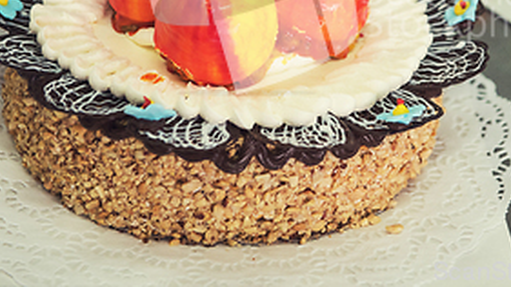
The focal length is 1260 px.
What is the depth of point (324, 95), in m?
0.61
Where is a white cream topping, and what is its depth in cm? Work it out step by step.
Location: (253, 104)
Opposite edges: (39, 39), (413, 71)
Apparent size = √((413 − 39)² + (71 − 39)²) = 375 px
Real size ≈ 18.9 cm
Distance = focal length × real size / apparent size = 1260 × 18.9 / 375 = 63.5 cm
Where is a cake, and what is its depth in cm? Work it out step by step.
Location: (226, 131)
Opposite edges: (4, 98), (477, 73)
Apparent size = √((477 − 4)² + (98 − 73)²) = 474 px
Real size ≈ 23.1 cm
Distance = focal length × real size / apparent size = 1260 × 23.1 / 474 = 61.4 cm
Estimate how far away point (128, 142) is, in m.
0.60
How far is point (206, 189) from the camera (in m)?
0.60
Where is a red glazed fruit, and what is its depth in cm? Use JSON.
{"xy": [217, 26], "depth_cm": 59.7}
